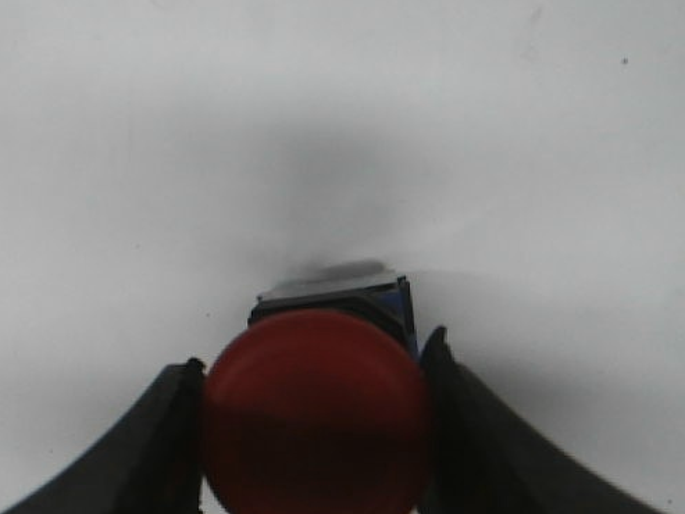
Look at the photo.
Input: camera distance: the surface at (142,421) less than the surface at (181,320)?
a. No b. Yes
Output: b. Yes
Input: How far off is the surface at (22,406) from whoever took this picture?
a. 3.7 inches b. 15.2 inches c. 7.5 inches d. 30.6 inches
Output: c. 7.5 inches
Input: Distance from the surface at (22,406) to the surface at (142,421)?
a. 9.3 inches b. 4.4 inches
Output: b. 4.4 inches
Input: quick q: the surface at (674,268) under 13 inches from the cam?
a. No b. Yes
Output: b. Yes
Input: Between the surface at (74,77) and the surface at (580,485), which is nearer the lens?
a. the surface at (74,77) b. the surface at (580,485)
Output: b. the surface at (580,485)
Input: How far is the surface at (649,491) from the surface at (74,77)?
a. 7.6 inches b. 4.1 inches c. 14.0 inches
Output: a. 7.6 inches
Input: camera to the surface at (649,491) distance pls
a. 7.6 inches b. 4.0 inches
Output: a. 7.6 inches
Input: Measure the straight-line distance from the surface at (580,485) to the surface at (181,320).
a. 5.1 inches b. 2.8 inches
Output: a. 5.1 inches
